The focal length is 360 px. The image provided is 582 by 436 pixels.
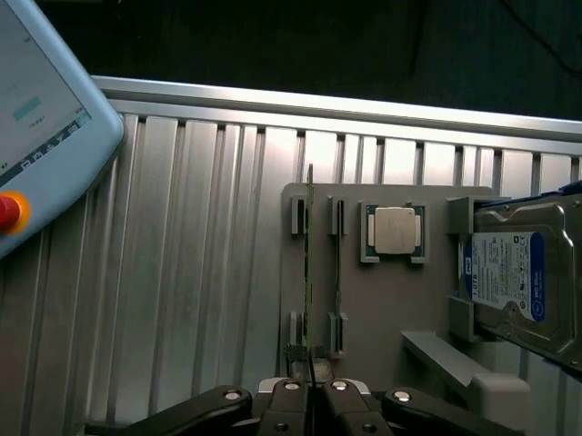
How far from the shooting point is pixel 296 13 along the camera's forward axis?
1222mm

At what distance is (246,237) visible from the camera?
35.0 centimetres

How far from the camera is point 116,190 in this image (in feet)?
1.152

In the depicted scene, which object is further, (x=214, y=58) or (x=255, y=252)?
(x=214, y=58)

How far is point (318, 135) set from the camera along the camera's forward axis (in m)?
0.357

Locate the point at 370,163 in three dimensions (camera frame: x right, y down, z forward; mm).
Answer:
(80, -59, 356)

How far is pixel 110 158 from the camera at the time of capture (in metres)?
0.323

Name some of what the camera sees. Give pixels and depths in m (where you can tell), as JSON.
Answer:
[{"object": "grey holder plate", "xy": [383, 309], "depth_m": 0.341}, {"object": "blue-labelled hard drive", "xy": [510, 277], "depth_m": 0.260}, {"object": "square processor chip", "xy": [394, 231], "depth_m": 0.331}, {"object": "ram", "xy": [309, 264]}, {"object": "ribbed metal worktop", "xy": [201, 272], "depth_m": 0.348}]

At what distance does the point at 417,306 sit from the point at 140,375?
0.900ft

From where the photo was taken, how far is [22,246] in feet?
1.129

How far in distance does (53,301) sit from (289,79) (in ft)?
3.439

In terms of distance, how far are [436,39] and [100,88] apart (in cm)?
123.3

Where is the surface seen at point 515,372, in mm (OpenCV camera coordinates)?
(222, 149, 349)

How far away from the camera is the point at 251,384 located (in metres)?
0.340

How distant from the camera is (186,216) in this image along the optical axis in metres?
0.350

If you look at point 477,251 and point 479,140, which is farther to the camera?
point 479,140

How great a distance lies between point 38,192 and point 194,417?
0.992 feet

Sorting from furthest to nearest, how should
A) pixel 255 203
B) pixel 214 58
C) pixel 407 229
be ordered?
pixel 214 58, pixel 255 203, pixel 407 229
